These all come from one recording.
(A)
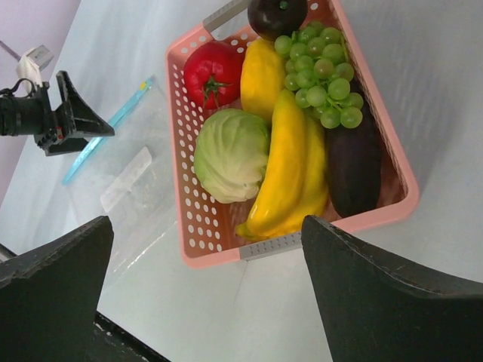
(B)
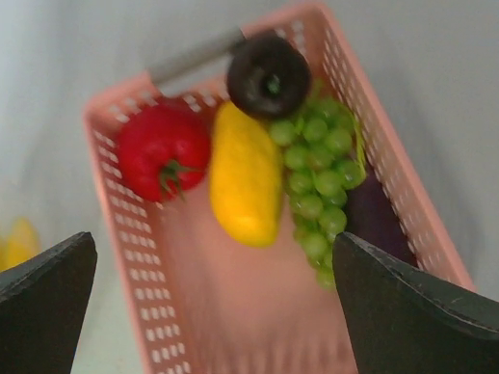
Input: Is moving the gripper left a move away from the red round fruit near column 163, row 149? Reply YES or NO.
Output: NO
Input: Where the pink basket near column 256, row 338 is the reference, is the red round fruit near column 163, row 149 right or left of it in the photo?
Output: left
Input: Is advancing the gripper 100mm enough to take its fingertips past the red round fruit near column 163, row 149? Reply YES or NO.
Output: NO
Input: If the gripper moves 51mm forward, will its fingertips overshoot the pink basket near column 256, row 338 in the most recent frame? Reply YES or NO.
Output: YES
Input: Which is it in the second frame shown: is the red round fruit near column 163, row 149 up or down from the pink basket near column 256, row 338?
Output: up
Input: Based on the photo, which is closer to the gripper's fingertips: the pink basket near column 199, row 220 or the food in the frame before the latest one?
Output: the pink basket
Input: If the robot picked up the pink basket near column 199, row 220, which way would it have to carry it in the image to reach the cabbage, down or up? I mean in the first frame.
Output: up
